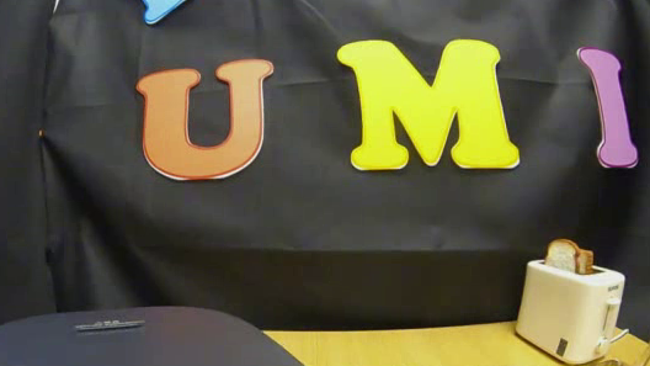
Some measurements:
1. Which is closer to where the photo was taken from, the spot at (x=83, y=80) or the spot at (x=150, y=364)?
spot at (x=150, y=364)
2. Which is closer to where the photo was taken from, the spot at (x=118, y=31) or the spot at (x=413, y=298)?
spot at (x=413, y=298)
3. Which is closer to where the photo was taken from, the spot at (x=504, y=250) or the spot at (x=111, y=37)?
spot at (x=504, y=250)
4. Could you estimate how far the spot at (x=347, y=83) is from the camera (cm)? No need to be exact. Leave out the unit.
73
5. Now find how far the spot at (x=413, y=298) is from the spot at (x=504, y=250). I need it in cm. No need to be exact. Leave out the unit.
21
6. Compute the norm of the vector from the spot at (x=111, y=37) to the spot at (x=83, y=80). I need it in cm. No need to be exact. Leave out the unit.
15
